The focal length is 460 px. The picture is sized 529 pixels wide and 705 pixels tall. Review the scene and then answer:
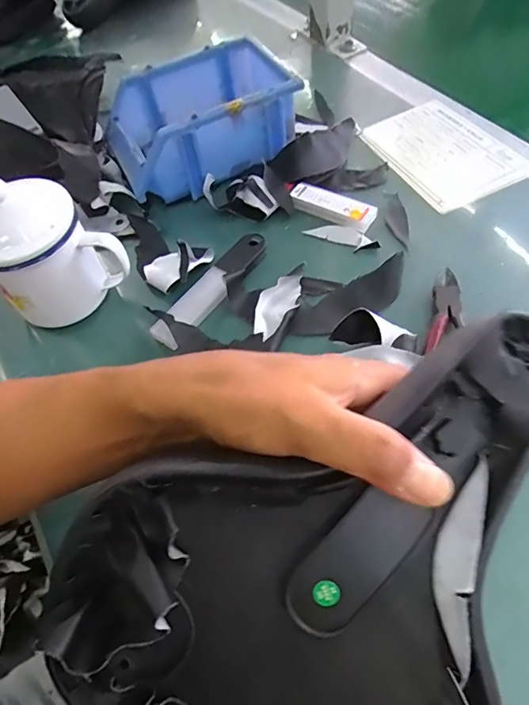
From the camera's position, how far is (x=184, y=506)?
0.18 m

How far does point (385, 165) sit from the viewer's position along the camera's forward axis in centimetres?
45.5

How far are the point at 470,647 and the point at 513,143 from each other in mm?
478

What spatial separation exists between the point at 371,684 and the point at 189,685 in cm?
7.6

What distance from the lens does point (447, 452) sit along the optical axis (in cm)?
19.0

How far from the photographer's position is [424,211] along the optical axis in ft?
1.37

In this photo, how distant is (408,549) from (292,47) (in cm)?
66.5

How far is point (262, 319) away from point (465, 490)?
21.2 centimetres

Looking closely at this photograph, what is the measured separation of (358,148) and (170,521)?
0.44 meters

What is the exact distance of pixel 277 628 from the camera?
0.20 metres

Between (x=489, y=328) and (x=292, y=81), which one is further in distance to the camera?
(x=292, y=81)

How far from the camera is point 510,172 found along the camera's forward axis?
0.44 meters

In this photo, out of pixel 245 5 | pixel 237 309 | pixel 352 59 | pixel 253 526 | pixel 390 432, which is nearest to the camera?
pixel 390 432

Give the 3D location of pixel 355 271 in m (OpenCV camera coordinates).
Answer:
(0.078, -0.070, 0.393)

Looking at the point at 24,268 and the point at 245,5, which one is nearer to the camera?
the point at 24,268

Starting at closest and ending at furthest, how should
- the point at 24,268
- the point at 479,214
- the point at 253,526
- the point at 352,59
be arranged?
the point at 253,526 → the point at 24,268 → the point at 479,214 → the point at 352,59

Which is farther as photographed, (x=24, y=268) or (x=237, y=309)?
(x=237, y=309)

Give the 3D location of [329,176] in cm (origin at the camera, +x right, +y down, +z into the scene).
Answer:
(6.4, -17.6, 45.7)

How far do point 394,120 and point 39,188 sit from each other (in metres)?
0.38

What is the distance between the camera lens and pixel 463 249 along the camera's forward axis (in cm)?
38.6

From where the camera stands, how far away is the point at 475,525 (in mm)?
175

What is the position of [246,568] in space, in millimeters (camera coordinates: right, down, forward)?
(-7, 90, 192)

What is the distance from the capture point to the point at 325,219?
0.42 m
